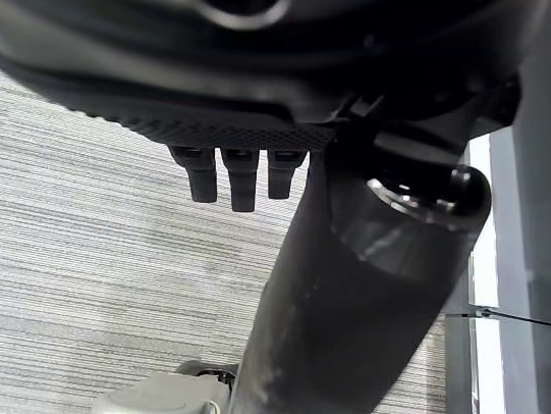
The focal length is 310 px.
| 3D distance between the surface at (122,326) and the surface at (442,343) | 25.8 inches |
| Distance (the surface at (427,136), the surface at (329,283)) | 1.5 inches |
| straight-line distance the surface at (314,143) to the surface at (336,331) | 1.8 inches |
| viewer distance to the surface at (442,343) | 26.9 inches |
